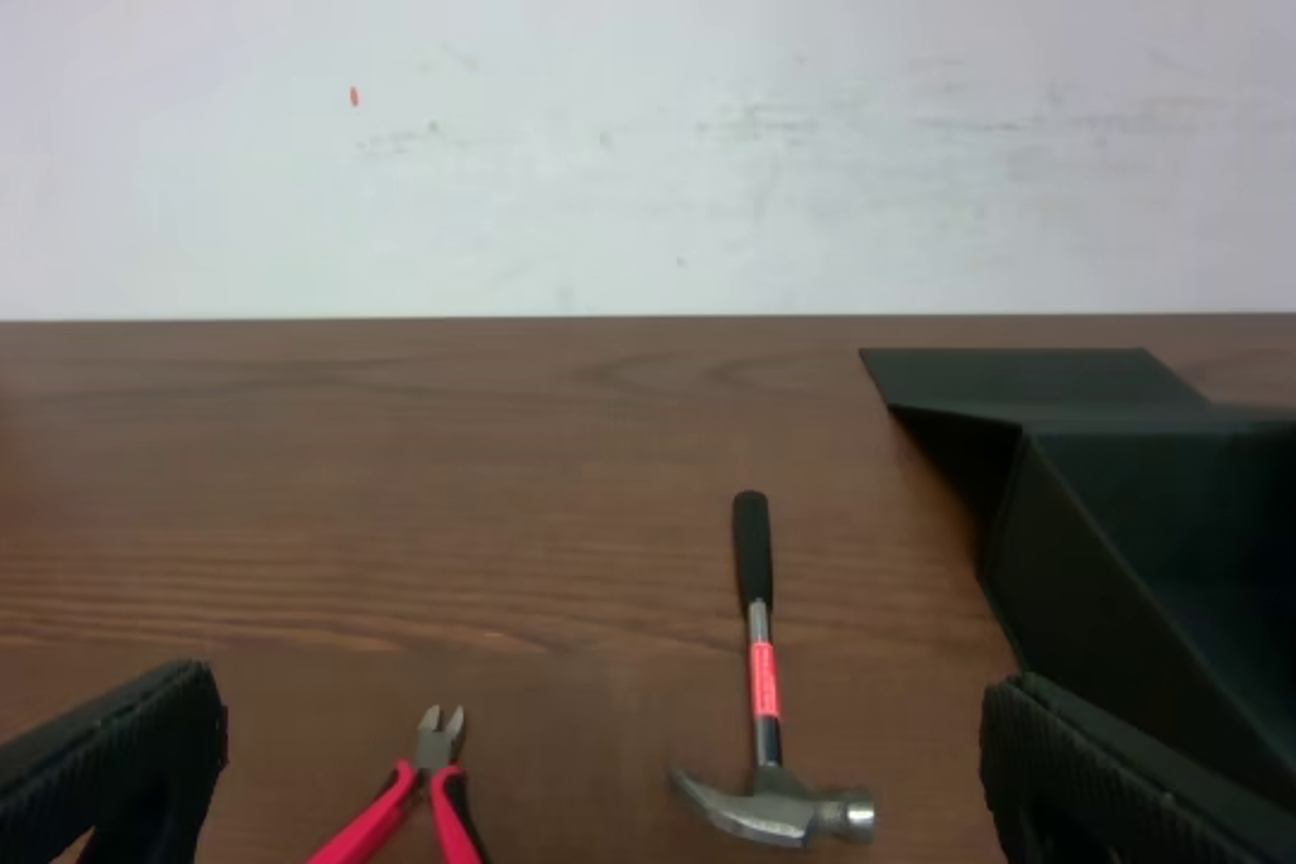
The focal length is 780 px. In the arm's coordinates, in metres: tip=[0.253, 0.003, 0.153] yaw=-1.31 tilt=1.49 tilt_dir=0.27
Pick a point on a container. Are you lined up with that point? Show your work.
Container: pixel (1153, 529)
Spot straight below the gripper: below the picture
Offset right in the picture: about 0.226 m
Offset up in the picture: about 0.194 m
Picture right, in the arm's axes = (cos(yaw), sin(yaw)) = (cos(-1.31), sin(-1.31)) = (0.258, -0.966)
Picture up, in the arm's axes = (-sin(yaw), cos(yaw)) = (0.966, 0.258)
Move = offset right * picture right + offset up * picture up = 0.226 * (0.258, -0.966) + 0.194 * (0.966, 0.258) = (0.246, -0.168) m
New position = tip + move = (0.253, 0.003) + (0.246, -0.168) = (0.499, -0.165) m
Distance to move = sqrt(0.246^2 + (-0.168)^2) = 0.298 m
Lined up (within 0.02 m)? 0.298 >= 0.02, so no
